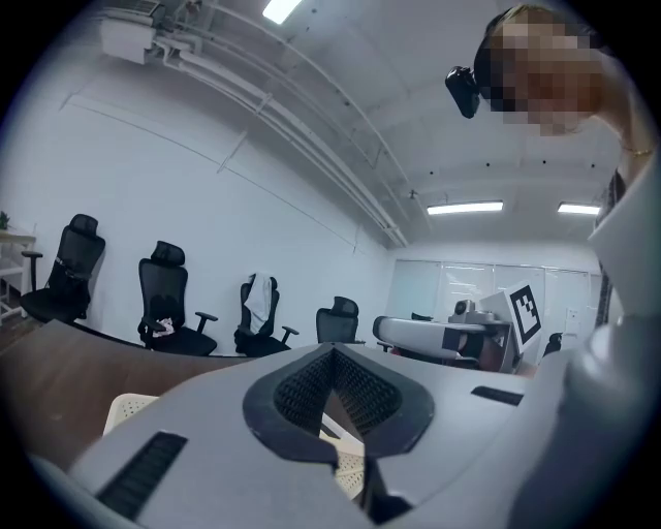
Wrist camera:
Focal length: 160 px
The surface at (372, 167) is at a depth of 2.3 metres.
The depth at the surface at (291, 292) is 2.1 metres.
In this image, the depth of the surface at (309, 187) is roughly 2.2 metres.
